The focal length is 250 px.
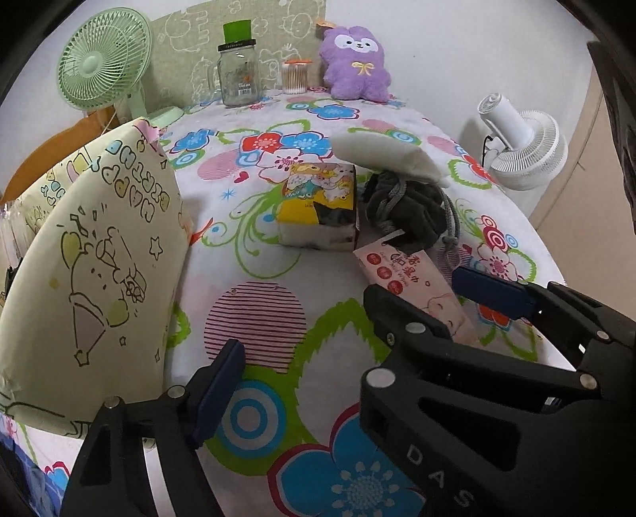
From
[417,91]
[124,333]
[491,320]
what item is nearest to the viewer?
[124,333]

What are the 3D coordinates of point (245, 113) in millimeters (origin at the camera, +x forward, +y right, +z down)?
(339, -130, -284)

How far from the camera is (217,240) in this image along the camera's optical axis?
6.51 inches

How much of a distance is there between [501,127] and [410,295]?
0.638 metres

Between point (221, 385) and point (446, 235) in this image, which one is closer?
point (221, 385)

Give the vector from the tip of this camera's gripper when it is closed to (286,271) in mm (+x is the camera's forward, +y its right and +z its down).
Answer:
(20, -21, -39)

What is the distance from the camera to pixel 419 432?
42 mm

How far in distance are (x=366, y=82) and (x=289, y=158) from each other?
303mm

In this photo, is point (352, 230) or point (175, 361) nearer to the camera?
point (175, 361)

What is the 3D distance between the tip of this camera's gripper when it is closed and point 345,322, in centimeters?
1.8

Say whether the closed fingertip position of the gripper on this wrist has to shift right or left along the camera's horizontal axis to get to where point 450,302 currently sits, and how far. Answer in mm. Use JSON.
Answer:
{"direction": "right", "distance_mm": 74}

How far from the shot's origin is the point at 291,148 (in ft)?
0.803

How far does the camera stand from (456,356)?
0.198 ft

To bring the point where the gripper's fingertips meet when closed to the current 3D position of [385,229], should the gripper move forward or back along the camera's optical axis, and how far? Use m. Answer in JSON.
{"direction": "forward", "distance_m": 0.026}

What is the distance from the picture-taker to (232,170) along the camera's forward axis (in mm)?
219

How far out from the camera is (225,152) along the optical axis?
0.246 m

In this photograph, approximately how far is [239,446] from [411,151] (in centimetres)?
19.2

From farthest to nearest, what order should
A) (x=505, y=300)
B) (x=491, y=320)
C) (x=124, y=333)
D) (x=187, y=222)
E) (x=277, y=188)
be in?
(x=277, y=188), (x=187, y=222), (x=491, y=320), (x=505, y=300), (x=124, y=333)

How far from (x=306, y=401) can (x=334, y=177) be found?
147mm

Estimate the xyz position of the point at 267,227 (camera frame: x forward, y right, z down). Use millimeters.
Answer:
(172, -38, -37)

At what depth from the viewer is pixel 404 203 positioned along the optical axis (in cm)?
14.4

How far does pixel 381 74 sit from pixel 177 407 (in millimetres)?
556

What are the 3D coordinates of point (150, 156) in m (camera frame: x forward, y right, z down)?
(0.099, -0.094, -0.068)

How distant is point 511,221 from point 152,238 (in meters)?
0.299

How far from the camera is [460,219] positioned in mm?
184

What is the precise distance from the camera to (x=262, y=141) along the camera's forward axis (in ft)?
0.850
